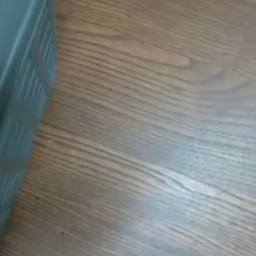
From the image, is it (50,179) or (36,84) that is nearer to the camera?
(36,84)

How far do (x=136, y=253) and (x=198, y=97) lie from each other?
6.87 inches

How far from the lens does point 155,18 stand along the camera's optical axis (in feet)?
1.377

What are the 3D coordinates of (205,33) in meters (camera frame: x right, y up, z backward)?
(0.086, 0.106, -0.420)

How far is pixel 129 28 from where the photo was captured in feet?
1.368

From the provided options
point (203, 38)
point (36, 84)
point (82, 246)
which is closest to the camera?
point (36, 84)

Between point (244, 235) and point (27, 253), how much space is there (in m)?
0.222

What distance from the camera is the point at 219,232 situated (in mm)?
398

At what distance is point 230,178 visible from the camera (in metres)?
0.404

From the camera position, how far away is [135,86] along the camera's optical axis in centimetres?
41.0

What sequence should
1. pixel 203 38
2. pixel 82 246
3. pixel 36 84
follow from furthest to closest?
1. pixel 203 38
2. pixel 82 246
3. pixel 36 84

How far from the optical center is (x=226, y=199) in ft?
1.318

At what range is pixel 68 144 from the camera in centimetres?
39.9

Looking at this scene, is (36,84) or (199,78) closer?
(36,84)

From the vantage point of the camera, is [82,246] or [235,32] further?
[235,32]

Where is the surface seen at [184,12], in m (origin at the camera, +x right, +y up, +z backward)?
(0.063, 0.131, -0.422)

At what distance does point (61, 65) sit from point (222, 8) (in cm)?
19.3

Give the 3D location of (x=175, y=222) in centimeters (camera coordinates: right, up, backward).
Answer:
(4.8, -9.6, -39.6)

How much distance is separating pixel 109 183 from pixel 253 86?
186 mm

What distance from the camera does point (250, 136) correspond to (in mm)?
410

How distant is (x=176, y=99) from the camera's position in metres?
0.411

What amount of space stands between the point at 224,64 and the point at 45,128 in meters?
0.206

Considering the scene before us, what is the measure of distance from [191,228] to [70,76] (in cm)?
20.4
